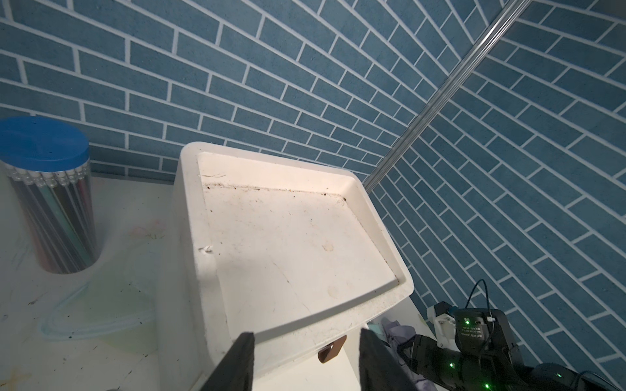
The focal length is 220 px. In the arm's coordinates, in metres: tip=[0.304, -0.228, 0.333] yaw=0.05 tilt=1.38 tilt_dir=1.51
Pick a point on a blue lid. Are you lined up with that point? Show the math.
Blue lid: pixel (62, 148)
Where the gripper would land, going straight down: (242, 385)
Gap right in the picture ≈ -0.221 m
Gap up in the picture ≈ 0.172 m
Picture right, in the arm's axes = (cos(yaw), sin(yaw)) = (cos(0.05), sin(0.05)) = (0.999, 0.050)
Picture up, in the arm's axes = (-sin(yaw), cos(yaw)) = (-0.050, 0.999)
Move = gap right · picture right + gap up · picture up = -0.221 · (0.999, 0.050) + 0.172 · (-0.050, 0.999) = (-0.229, 0.161) m
Target = tip + move = (0.304, -0.228) + (-0.229, 0.161) = (0.075, -0.067) m
Length of the move = √((-0.229)² + 0.161²) = 0.280 m
Lined up (within 0.02 m)? 0.280 ≥ 0.02, so no
